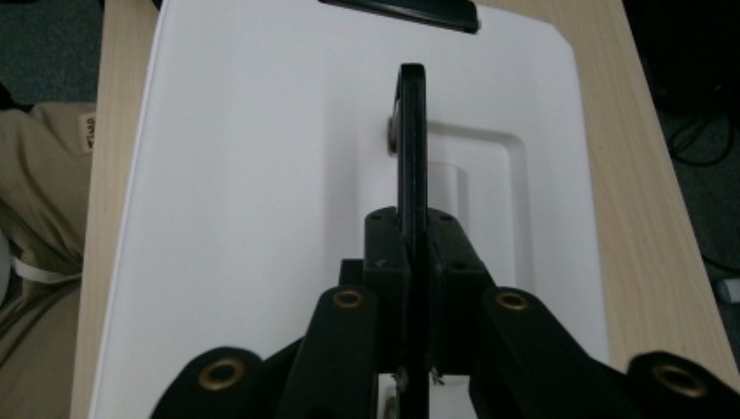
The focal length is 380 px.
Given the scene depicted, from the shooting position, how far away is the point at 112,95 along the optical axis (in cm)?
35.4

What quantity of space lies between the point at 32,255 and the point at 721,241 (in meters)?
1.81

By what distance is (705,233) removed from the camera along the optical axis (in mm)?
1296

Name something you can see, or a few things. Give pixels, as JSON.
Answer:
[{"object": "black latch", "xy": [398, 13]}]

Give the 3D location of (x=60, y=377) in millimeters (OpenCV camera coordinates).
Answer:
(-303, 164, 369)

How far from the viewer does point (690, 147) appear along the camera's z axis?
136.8cm

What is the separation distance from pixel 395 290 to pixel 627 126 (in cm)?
47.6

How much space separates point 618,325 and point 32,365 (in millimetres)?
579

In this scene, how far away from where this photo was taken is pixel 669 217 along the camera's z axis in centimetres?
41.5

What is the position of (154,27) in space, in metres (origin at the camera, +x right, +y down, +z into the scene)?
(-0.215, -0.185, 0.378)

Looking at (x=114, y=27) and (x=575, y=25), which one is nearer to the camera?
(x=114, y=27)

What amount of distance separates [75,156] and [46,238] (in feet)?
0.32

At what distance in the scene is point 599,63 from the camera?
0.45 meters

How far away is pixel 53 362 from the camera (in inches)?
14.70

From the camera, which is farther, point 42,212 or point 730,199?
point 730,199

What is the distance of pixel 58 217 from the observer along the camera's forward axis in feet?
1.35

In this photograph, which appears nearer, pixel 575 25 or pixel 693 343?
pixel 693 343

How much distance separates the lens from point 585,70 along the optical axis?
443mm
